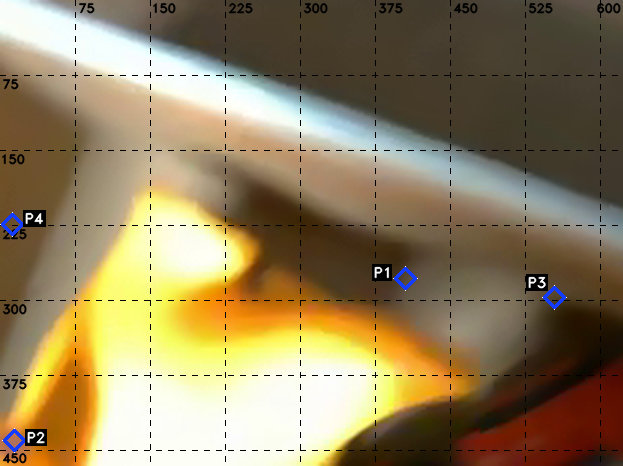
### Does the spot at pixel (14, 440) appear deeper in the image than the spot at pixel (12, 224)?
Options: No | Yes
No

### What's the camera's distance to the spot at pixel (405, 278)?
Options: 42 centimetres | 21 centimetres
21 centimetres

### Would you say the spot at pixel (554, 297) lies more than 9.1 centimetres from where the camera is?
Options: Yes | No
Yes

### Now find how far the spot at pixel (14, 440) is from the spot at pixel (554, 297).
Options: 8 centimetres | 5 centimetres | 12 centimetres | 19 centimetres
12 centimetres

